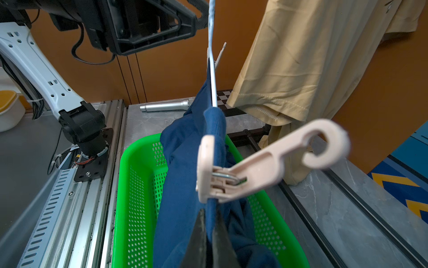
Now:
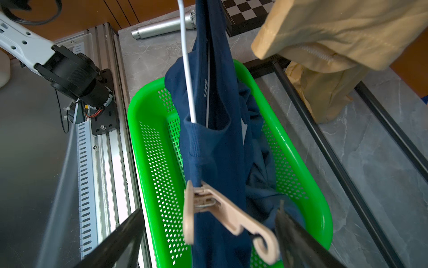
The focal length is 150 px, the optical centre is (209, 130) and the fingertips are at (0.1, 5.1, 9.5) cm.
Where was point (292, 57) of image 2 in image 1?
[251, 112]
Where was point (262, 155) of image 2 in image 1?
[239, 204]
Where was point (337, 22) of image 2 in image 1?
[270, 93]
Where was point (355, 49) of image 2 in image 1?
[284, 108]
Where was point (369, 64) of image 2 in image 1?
[294, 117]
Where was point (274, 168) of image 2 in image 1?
[253, 221]
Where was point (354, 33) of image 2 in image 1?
[280, 100]
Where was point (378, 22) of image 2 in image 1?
[289, 94]
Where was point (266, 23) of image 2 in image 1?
[232, 88]
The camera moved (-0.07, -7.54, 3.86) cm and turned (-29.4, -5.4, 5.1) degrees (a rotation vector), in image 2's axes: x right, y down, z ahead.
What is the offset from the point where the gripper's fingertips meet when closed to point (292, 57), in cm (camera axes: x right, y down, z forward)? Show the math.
Match in image 1: (251, 112)
Lens distortion: small
Without the rotation = (251, 112) rotated by (29.4, 5.4, -5.1) degrees = (273, 11)
Disparity in y = 11 - 57 = -46 px
Pixels from centre = 11 - 130 = -119 px
Depth = (focal length * move down - pixels from centre * move ahead) / disparity = (150 * (-7.54) - (-119) * 3.86) / (-46) = (-1131 - (-459.34)) / (-46) = -671.66 / (-46) = 14.6 cm
Right of the camera ~ 8.1 cm
Down from the camera ~ -6.6 cm
Offset = (right, down, depth) - fingertips = (8.1, -6.6, 14.6) - (0.1, 5.1, 9.5) = (8.0, -11.7, 5.1) cm
Between the fingers? no
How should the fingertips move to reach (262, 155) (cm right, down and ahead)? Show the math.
Match in image 1: (239, 204)
Lens distortion: small, but non-square pixels can throw off triangulation
Depth by eye ~ 28.5 cm
Right of the camera ~ 10.0 cm
Down from the camera ~ 4.4 cm
Offset = (right, down, depth) - fingertips = (10.0, 4.4, 28.5) - (0.1, 5.1, 9.5) = (9.9, -0.7, 19.0) cm
Between the fingers? no
